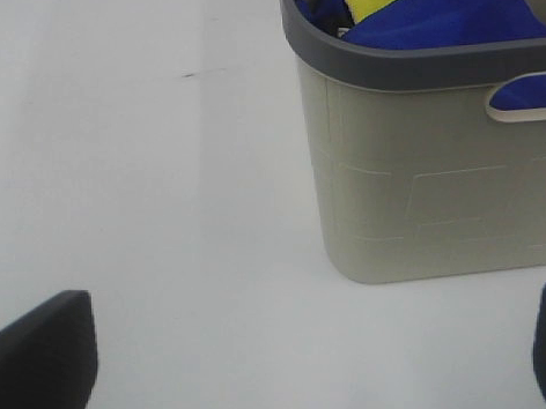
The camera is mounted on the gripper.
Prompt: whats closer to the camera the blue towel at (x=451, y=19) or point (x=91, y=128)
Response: The blue towel at (x=451, y=19) is closer.

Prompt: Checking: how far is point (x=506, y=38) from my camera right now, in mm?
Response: Looks like 430 mm.

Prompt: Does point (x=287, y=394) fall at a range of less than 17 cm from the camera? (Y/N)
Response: N

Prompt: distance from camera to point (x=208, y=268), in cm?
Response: 42.0 cm.

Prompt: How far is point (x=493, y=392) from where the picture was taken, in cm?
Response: It's about 35.3 cm away.

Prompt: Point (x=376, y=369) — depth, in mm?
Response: 367 mm from the camera.

